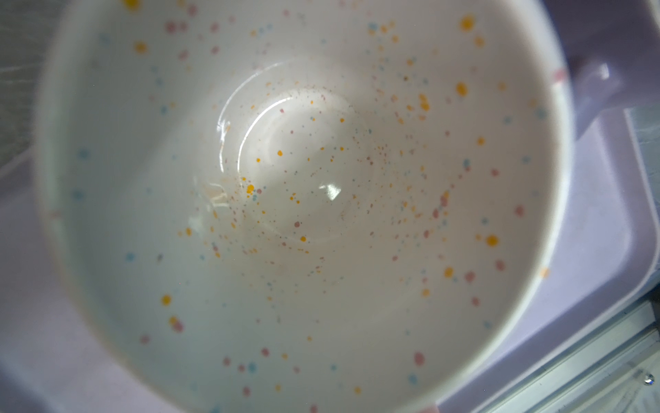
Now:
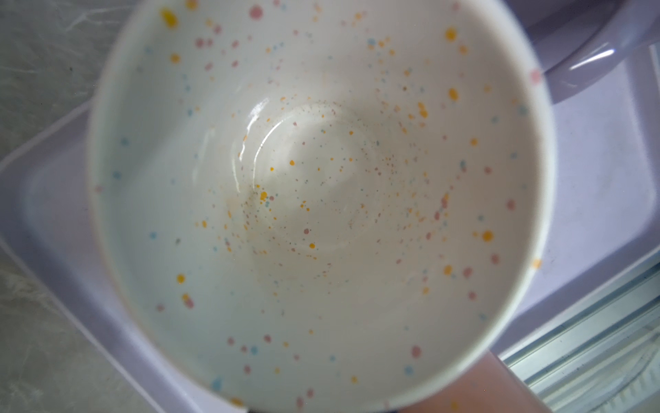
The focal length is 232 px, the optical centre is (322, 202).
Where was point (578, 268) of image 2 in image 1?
[554, 312]
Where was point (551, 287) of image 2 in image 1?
[527, 333]
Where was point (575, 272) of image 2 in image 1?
[551, 316]
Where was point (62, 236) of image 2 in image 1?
out of view
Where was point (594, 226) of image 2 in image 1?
[569, 269]
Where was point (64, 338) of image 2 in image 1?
out of view
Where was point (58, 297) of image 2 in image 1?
out of view
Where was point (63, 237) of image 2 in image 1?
out of view
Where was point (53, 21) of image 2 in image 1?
out of view
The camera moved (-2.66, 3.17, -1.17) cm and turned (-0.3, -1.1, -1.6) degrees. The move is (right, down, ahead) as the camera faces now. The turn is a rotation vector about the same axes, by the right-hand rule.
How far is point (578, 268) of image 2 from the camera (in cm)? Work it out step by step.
In image 1: (554, 312)
Lens distortion: small, but non-square pixels can throw off triangulation
Depth ≈ 18.0 cm
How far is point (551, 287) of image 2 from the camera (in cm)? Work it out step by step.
In image 1: (527, 333)
Lens distortion: small, but non-square pixels can throw off triangulation
Depth ≈ 18.1 cm
